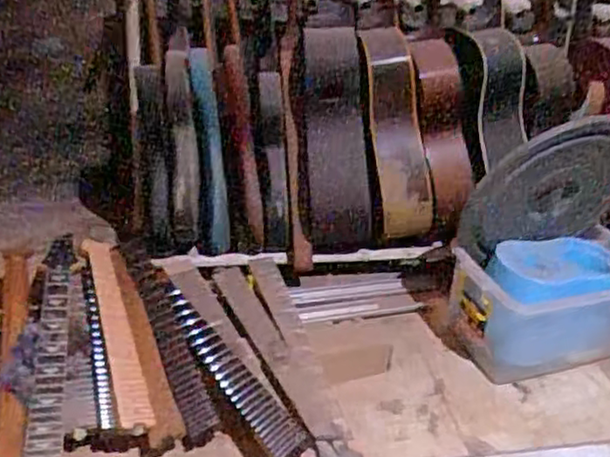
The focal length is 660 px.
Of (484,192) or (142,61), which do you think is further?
(142,61)

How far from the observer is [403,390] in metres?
1.351

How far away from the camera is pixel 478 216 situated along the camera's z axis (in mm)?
1403

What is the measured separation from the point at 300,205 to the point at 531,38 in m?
0.705

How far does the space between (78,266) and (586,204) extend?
1052 mm

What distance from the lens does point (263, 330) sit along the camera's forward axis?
1.358m

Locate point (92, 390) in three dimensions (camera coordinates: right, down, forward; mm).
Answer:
(-361, 275, 1157)

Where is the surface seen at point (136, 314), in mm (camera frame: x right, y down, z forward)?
(-329, 168, 1325)

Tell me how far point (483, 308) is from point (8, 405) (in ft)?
2.897

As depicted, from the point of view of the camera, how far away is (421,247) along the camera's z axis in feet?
5.267

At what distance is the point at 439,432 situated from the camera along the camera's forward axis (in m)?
1.278

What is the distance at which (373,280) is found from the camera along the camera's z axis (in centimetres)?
163.8

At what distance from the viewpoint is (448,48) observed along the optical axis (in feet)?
4.782

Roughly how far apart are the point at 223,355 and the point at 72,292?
0.322 meters

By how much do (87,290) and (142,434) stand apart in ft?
1.103

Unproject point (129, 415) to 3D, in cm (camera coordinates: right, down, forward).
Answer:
(-28.7, 30.7, 111.5)

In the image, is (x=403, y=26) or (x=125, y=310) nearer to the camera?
(x=125, y=310)

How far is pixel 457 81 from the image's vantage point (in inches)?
58.72

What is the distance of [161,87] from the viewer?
1.460m

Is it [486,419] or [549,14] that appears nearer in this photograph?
[486,419]

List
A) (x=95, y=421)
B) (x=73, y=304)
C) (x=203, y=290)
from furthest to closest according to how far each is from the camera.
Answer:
1. (x=203, y=290)
2. (x=73, y=304)
3. (x=95, y=421)

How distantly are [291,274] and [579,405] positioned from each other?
71.1 cm

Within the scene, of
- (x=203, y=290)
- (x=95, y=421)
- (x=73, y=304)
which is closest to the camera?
(x=95, y=421)
